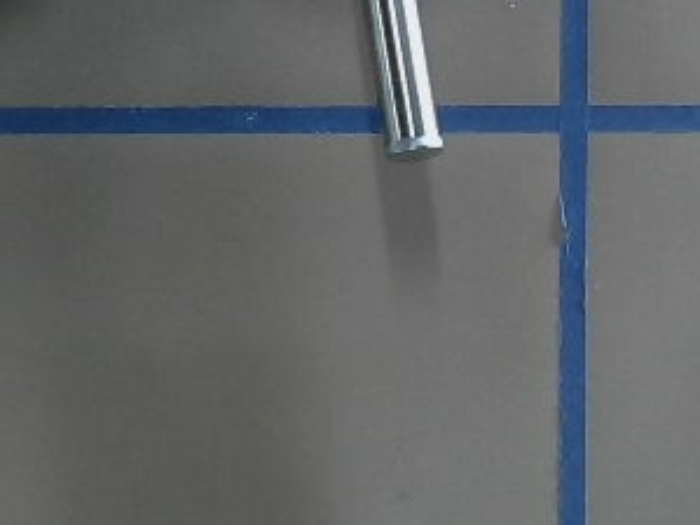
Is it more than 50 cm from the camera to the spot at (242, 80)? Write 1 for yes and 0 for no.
0
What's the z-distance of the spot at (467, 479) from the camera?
Around 39.4 cm.
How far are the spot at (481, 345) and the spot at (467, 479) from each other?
Around 4.9 cm.
